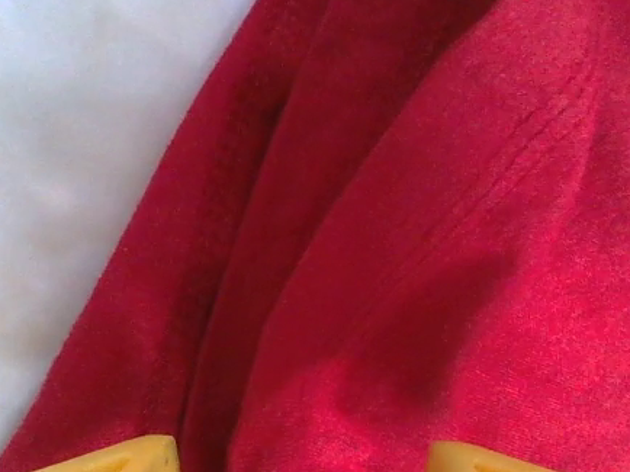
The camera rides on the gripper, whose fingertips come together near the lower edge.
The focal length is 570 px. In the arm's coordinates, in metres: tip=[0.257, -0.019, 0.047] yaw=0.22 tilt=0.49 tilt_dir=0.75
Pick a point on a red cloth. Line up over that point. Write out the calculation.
Red cloth: pixel (360, 156)
Spot straight below the gripper: (258, 411)
Offset right in the picture ≈ 0.021 m
Offset up in the picture ≈ 0.050 m
Picture right, in the arm's axes = (cos(yaw), sin(yaw)) = (cos(0.22), sin(0.22)) = (0.976, 0.218)
Picture up, in the arm's axes = (-sin(yaw), cos(yaw)) = (-0.218, 0.976)
Move = offset right · picture right + offset up · picture up = 0.021 · (0.976, 0.218) + 0.050 · (-0.218, 0.976) = (0.010, 0.053) m
Target = tip + move = (0.257, -0.019) + (0.010, 0.053) = (0.267, 0.034) m
Distance to move = √(0.010² + 0.053²) = 0.054 m
Already lined up (within 0.02 m)? 0.054 ≥ 0.02, so no
